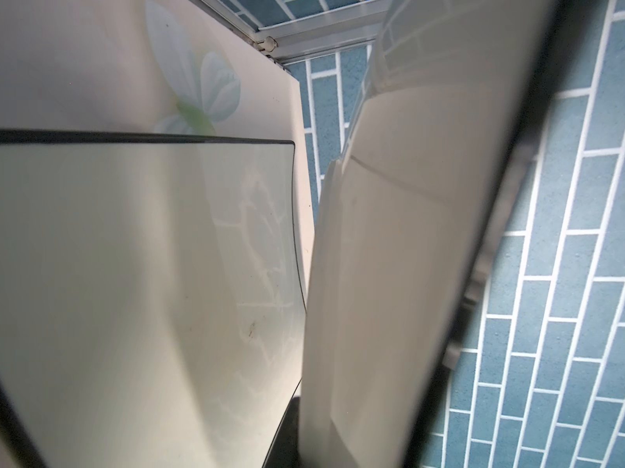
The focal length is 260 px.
Given the spot at pixel (269,47) and the spot at pixel (133,226), return the one closer to the camera.

the spot at pixel (133,226)

I want to know how far the spot at pixel (170,406) is from the spot at pixel (154,273). No need to be exact.

6 centimetres

What's farther from the viewpoint: the spot at pixel (34,23) or the spot at pixel (170,406)?

the spot at pixel (170,406)

which is deeper the spot at pixel (154,273) or the spot at pixel (296,42)

the spot at pixel (296,42)

Report the depth value at the spot at pixel (603,76). No need to be exact.

30 centimetres

What's the as-the-crow-flies distance from the spot at pixel (603,76) to the spot at pixel (34,23)? No need to be exact.

47 centimetres

distance from the spot at pixel (133,226) to the spot at pixel (269,47)? No need to be exact.

31 centimetres

